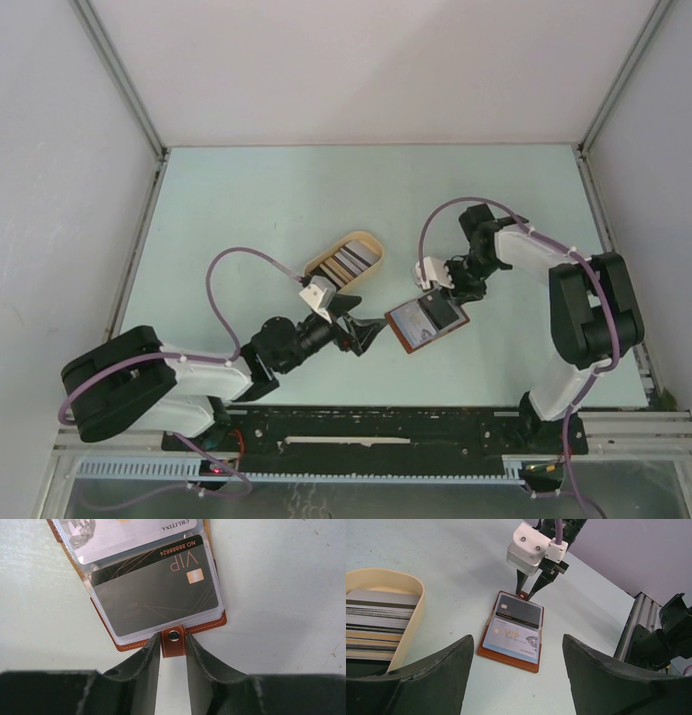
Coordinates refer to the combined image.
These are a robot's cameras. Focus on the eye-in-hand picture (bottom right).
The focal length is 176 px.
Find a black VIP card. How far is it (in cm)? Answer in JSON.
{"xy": [519, 612], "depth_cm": 34.0}
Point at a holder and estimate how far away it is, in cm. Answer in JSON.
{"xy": [509, 658], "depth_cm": 28.2}
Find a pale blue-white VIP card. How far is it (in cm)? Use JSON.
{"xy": [513, 637], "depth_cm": 30.3}
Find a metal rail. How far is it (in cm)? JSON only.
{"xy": [638, 621], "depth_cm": 49.3}
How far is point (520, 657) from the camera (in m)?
0.284
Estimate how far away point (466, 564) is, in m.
0.398
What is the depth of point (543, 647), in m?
0.326
